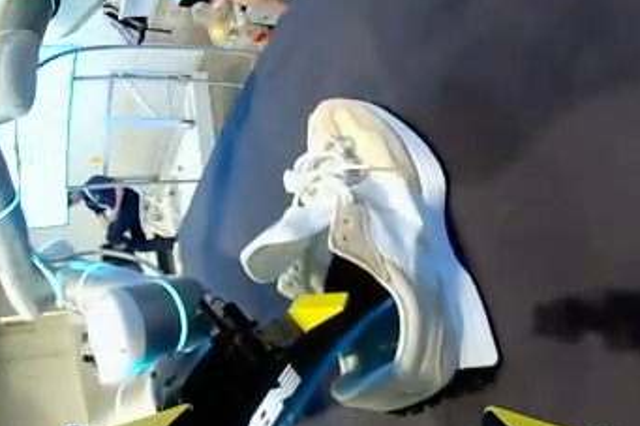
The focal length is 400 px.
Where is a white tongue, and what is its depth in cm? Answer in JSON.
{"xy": [278, 246], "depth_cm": 26.8}
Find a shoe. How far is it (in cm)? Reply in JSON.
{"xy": [366, 184], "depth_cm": 29.3}
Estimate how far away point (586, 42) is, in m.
0.195
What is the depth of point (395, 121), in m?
0.318
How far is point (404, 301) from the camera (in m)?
0.257
